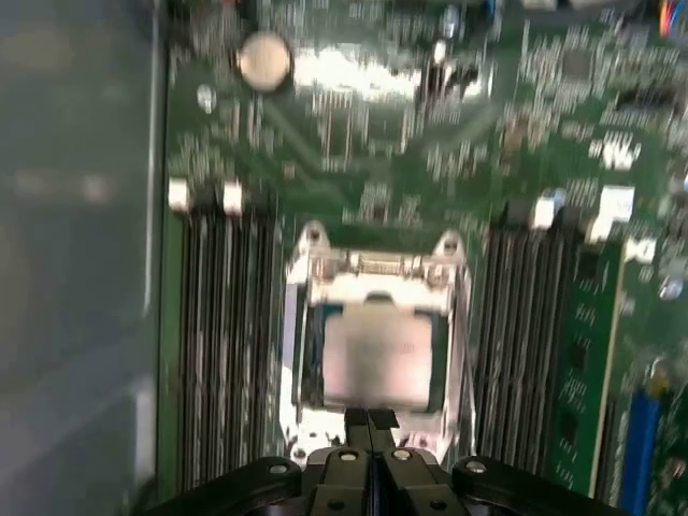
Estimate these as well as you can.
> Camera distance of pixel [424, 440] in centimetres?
approximately 18.0 centimetres
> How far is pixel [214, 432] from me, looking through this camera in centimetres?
approximately 18.5 centimetres
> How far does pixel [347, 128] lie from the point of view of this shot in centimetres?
approximately 17.3 centimetres
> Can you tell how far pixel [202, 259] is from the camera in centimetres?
approximately 17.7 centimetres
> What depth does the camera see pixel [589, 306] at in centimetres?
approximately 15.8 centimetres
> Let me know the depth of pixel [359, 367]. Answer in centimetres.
approximately 17.4 centimetres
